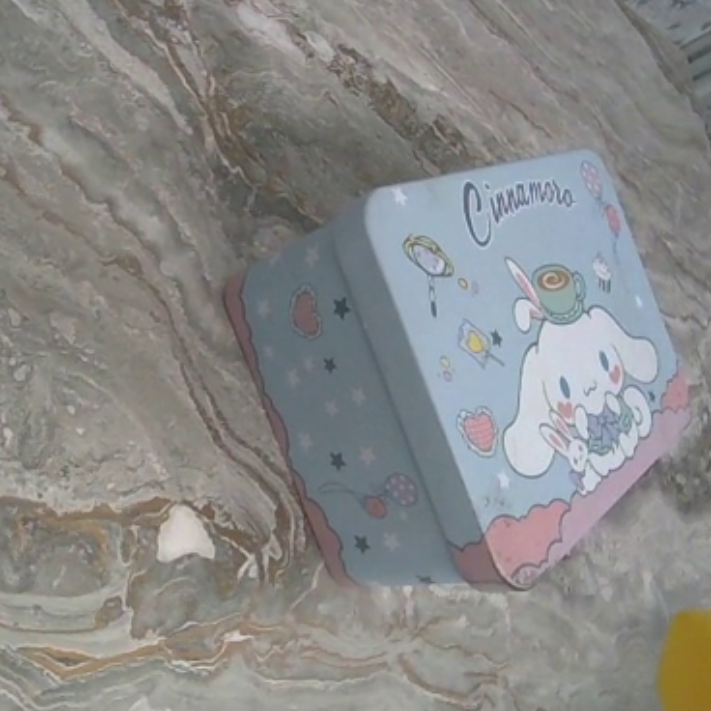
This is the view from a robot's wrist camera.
1. Is the gap between the fingertips and the tin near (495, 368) smaller than 10 cm? Answer yes or no.
No
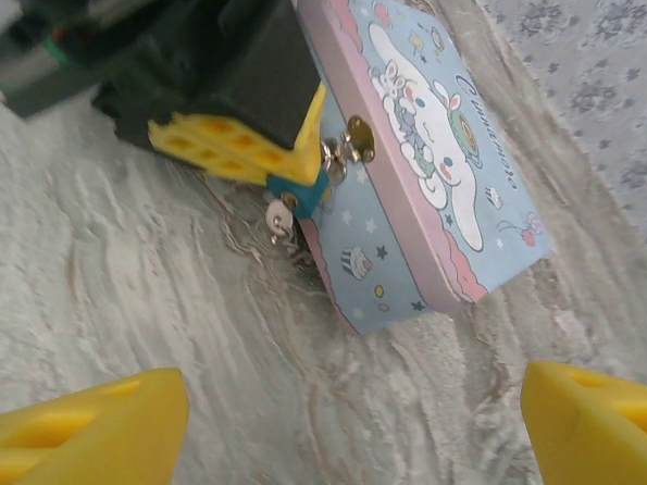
2. Is the gap between the fingertips and the small silvery key near (280, 220) smaller than 4 cm? Answer yes or no.
No
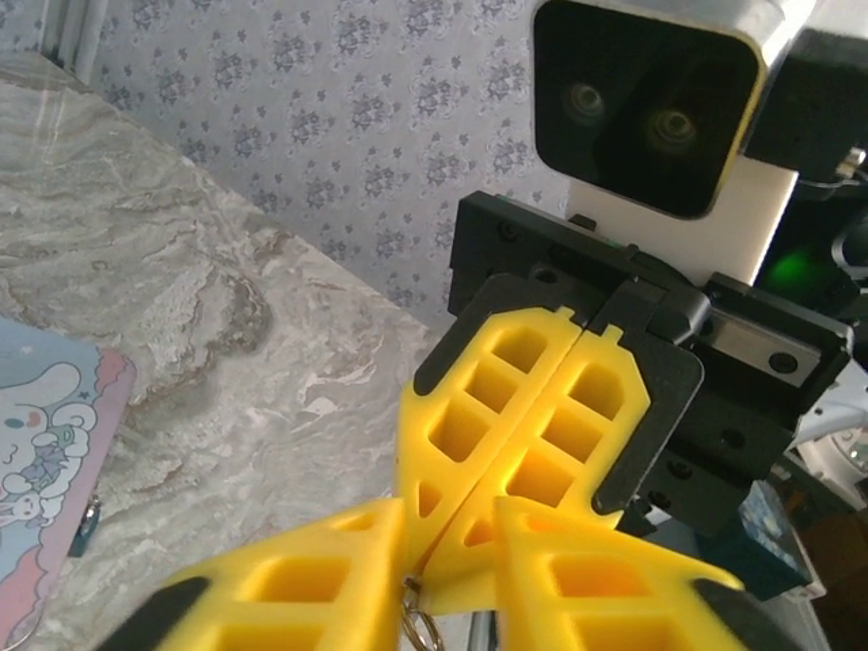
3. Is the gap between the fingertips and the tin near (41, 463) smaller than 20 cm? Answer yes or no.
No
